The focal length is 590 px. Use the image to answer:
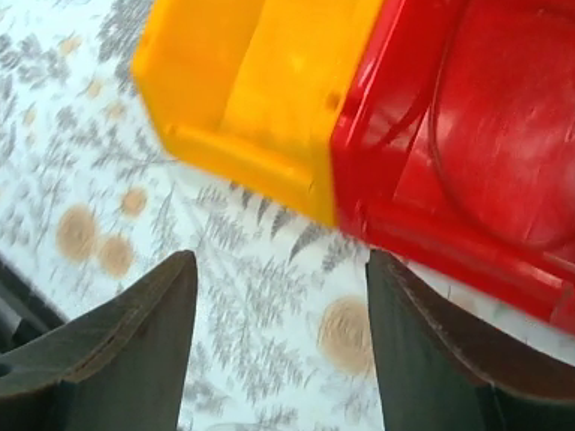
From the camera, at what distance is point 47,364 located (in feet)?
0.26

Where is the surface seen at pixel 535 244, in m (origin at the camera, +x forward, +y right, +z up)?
(0.280, 0.118, -0.014)

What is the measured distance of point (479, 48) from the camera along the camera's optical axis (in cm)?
29.7

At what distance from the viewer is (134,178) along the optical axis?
0.40 metres

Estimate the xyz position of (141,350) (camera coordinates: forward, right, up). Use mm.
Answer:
(94, -23, -21)

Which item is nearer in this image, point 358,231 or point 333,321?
point 358,231

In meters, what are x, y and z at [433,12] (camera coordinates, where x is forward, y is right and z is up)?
(0.268, 0.068, 0.094)

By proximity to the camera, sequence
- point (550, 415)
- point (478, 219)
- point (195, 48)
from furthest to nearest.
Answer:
1. point (195, 48)
2. point (478, 219)
3. point (550, 415)

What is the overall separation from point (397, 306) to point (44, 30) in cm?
43.1

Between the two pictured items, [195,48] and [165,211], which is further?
[165,211]

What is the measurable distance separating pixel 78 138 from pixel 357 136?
0.25m

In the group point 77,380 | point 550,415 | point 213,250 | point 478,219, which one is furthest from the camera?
point 213,250

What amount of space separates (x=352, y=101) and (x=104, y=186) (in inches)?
8.99

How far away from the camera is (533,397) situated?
5.7 centimetres

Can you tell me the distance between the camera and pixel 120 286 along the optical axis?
0.40 meters

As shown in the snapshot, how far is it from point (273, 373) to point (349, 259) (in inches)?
3.16

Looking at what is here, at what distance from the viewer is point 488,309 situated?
29.0 centimetres

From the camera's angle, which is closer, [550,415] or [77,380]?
[550,415]

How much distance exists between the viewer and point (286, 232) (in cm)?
34.2

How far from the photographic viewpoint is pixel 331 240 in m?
0.33

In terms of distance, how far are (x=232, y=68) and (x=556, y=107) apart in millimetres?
182

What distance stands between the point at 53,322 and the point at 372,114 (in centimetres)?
29.4

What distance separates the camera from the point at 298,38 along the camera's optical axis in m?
0.34
